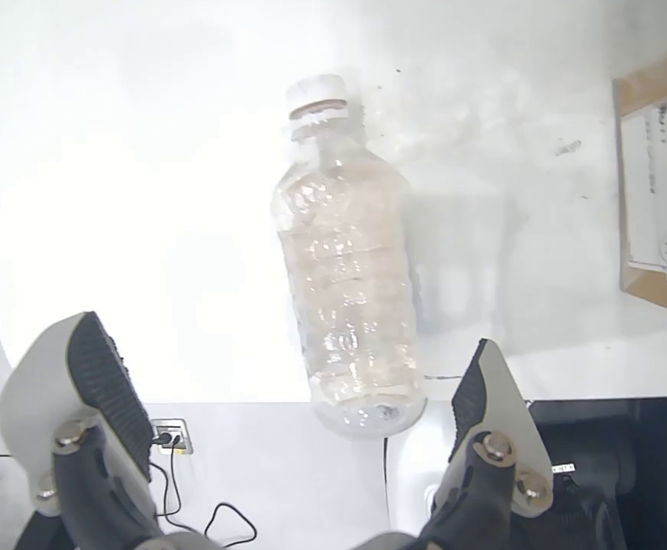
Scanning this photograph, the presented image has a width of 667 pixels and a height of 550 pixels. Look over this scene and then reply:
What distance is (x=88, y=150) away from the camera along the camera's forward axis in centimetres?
23.8

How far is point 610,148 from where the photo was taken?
20.5 centimetres

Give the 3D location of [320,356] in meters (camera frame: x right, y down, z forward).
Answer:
(-0.007, 0.043, 0.192)

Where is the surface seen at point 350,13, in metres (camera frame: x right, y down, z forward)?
(0.009, -0.138, 0.208)

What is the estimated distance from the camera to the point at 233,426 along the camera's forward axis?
951mm

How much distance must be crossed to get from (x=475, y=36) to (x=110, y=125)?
22.0 centimetres

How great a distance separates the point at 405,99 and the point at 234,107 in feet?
0.32

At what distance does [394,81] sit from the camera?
0.693 ft

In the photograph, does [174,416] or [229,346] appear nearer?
[229,346]

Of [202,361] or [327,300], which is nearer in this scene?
[327,300]

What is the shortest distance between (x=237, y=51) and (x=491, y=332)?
0.22 metres

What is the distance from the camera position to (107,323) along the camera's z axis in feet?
0.85

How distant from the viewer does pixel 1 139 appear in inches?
9.59

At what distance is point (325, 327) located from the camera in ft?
0.62

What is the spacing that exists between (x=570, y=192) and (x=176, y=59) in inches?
9.31

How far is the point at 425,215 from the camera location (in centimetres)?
22.2

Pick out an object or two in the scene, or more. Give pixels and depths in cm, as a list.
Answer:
- bottle [347,276]: 18.5 cm

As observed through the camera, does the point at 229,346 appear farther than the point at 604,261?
Yes
